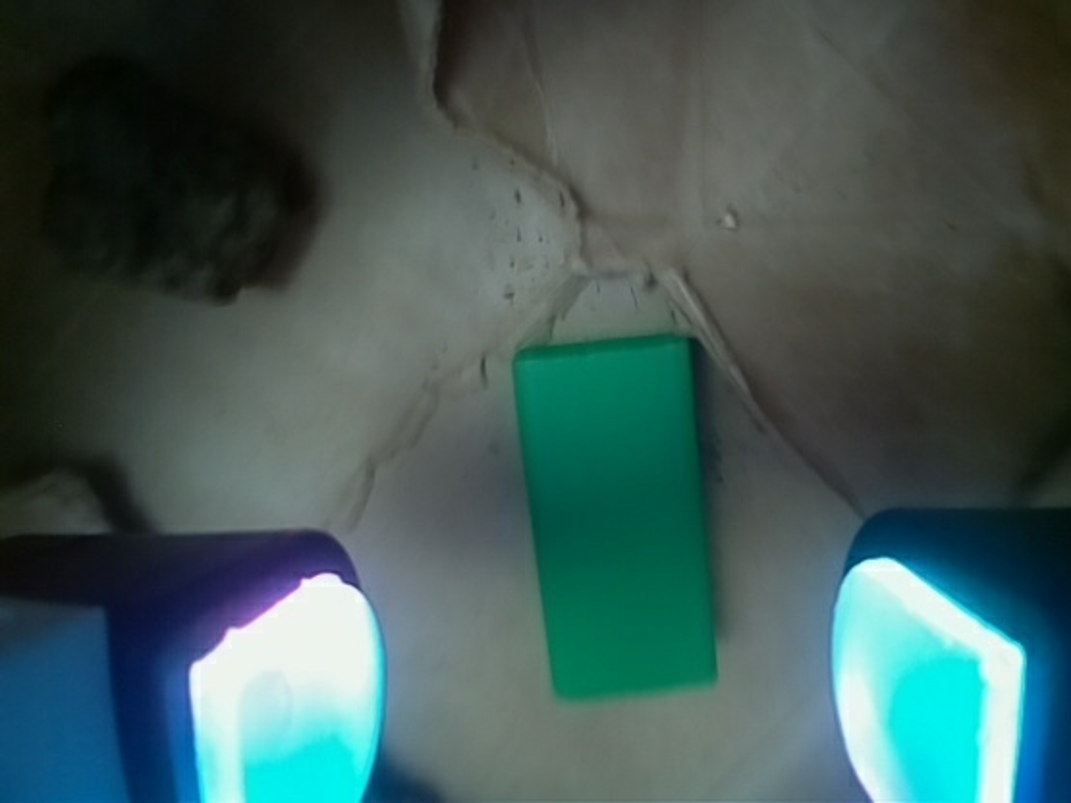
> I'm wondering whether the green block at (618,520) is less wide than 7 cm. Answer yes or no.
yes
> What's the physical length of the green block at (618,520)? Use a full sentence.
The true length of the green block at (618,520), not its pixel size, is 6.0 cm.
